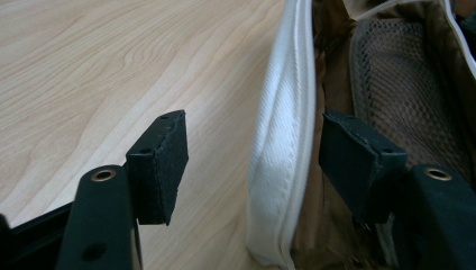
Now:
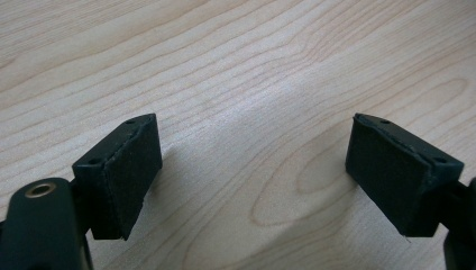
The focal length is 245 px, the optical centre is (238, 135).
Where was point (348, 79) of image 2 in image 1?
out of view
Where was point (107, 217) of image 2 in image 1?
on the gripper
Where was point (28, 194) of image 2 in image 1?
on the gripper
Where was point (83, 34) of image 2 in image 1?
out of view
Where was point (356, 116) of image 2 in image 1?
on the gripper
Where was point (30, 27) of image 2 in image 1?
out of view
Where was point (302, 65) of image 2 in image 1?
out of view
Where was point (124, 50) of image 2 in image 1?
out of view
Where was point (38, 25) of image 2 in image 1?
out of view
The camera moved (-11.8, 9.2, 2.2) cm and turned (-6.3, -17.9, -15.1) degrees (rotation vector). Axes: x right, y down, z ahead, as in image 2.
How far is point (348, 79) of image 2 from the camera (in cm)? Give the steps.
In image 1: out of view, so can't triangulate
Depth by eye ≈ 12.0 cm
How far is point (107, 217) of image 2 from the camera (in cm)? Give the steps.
In image 1: it moves with the camera, so can't triangulate
Depth by eye ≈ 6.4 cm
